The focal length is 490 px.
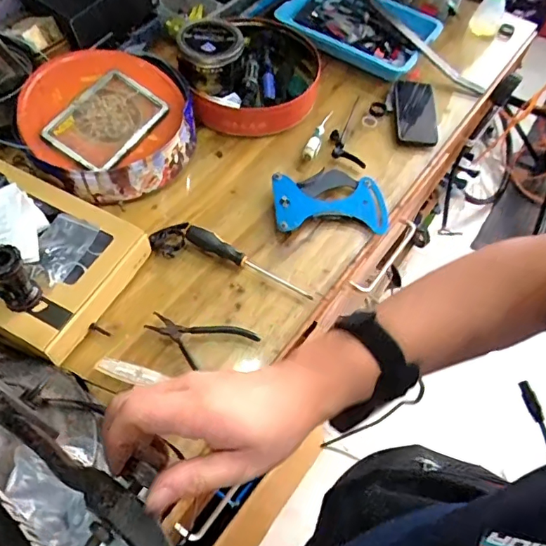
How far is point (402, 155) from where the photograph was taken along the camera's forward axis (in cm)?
93.8

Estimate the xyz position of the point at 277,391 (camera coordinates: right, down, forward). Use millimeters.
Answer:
(3, 76, 314)

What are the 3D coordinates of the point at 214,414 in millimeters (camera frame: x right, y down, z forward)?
(-34, 81, 283)

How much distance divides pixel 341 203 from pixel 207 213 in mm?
233

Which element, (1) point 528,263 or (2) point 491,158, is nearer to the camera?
(1) point 528,263

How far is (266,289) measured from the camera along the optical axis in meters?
0.765

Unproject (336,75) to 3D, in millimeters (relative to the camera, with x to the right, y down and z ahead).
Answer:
(132, -412, 1024)

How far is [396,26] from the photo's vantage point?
1.052 meters

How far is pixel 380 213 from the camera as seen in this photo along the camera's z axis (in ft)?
2.859

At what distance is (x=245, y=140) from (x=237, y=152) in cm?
2.7

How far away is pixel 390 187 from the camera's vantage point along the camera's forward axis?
899 mm

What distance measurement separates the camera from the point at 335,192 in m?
0.876

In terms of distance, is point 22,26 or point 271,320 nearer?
point 271,320

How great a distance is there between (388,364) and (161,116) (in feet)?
2.161

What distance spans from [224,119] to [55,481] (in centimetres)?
64.4

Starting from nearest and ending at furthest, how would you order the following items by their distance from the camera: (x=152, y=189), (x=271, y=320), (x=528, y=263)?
(x=528, y=263) < (x=271, y=320) < (x=152, y=189)

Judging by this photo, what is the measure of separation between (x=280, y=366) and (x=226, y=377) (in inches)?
1.77

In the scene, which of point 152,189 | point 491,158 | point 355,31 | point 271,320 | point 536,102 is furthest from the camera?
point 491,158

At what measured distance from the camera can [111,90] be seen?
83.6cm

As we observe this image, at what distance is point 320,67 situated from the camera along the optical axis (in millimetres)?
1005

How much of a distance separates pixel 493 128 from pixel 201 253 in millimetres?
1641

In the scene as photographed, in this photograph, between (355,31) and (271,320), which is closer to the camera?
(271,320)

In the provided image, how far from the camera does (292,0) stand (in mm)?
1068
